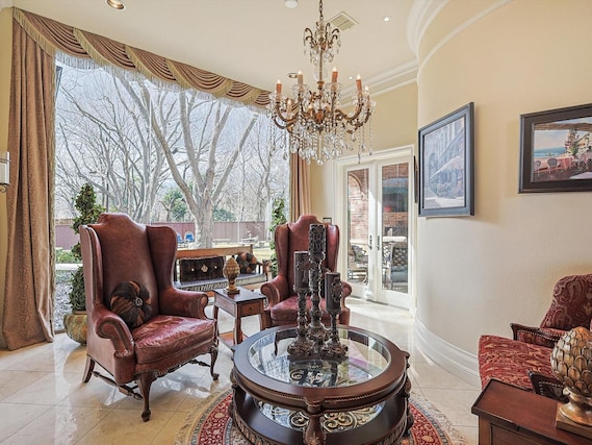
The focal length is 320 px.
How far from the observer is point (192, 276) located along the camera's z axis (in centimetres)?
429

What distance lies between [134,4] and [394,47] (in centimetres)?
287

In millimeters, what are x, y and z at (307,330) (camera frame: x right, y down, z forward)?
(75, 700, 2097)

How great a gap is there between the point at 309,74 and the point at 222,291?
323 centimetres

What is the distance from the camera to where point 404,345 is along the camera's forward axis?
340 cm

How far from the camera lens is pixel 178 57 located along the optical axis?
14.0 ft

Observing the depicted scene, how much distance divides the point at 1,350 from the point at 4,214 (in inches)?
51.9

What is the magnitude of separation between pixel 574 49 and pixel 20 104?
15.6 ft

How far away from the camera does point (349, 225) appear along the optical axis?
5.51 meters

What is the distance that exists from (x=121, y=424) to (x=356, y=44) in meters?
4.24

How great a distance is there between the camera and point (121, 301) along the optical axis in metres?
2.41

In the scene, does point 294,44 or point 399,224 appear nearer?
point 294,44

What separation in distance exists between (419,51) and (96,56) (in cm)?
363

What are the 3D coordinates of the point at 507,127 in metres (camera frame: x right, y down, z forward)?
(1.62, -0.72, 2.46)

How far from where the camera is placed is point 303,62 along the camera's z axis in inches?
170

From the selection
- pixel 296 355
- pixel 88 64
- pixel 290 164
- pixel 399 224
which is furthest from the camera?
pixel 290 164

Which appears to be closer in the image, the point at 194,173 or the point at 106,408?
the point at 106,408

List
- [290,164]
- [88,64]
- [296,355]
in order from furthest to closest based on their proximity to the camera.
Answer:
[290,164] > [88,64] > [296,355]

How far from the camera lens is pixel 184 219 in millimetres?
4748

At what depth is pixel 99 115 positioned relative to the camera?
4.08 meters

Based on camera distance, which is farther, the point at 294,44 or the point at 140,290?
the point at 294,44

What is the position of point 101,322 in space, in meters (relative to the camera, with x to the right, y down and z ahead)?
(-1.24, 0.64, 2.09)

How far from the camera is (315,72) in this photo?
4.40 meters
